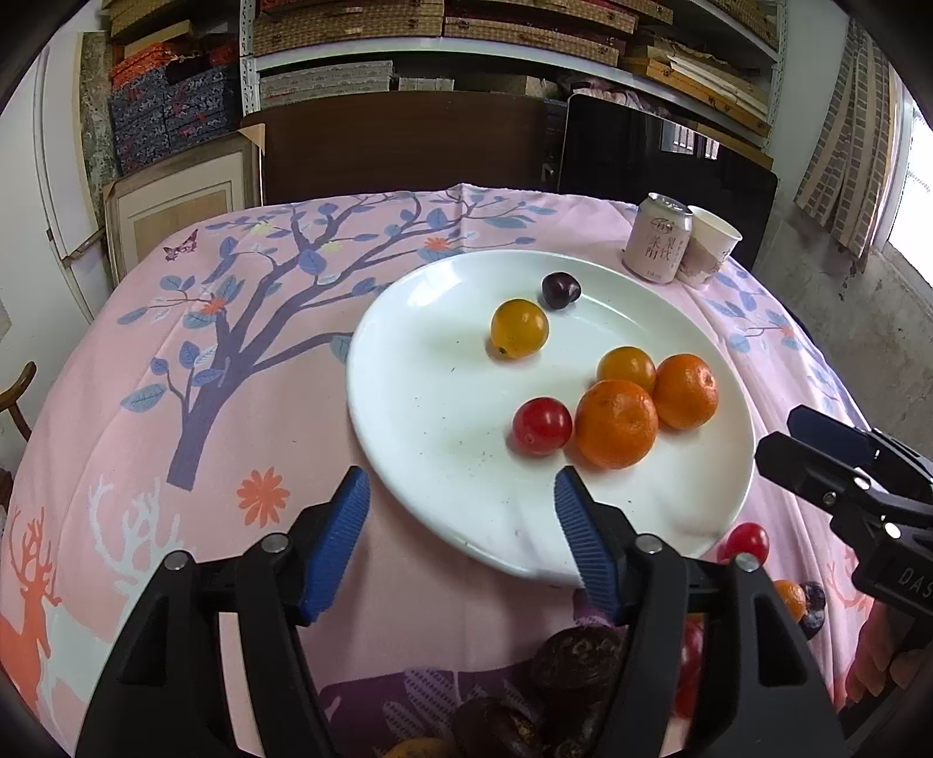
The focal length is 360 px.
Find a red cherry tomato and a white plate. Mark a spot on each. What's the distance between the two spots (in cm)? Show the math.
Red cherry tomato: at (541, 425), depth: about 16.8 cm
White plate: at (420, 443), depth: about 18.1 cm
Gap in the image plane: about 6.0 cm
Depth gap = 18.1 - 16.8 = 1.3 cm
Distance = sqrt(gap in the image plane^2 + depth gap^2) = sqrt(6.0^2 + 1.3^2) = 6.1 cm
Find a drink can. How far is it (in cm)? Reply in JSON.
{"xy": [656, 237], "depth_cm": 30.9}
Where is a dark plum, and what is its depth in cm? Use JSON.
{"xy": [560, 288], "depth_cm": 26.3}
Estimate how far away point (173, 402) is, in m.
0.193
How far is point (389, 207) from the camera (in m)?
0.397
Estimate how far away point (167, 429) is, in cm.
17.9
